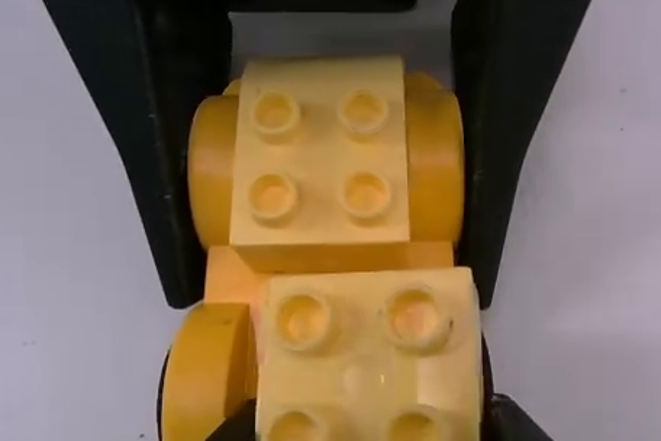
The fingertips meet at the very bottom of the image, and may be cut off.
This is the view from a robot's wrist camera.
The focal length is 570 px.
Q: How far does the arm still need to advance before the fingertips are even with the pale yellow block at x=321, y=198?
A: 1.5 centimetres
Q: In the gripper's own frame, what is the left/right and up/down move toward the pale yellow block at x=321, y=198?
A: 0.9 centimetres left, then 3.5 centimetres up
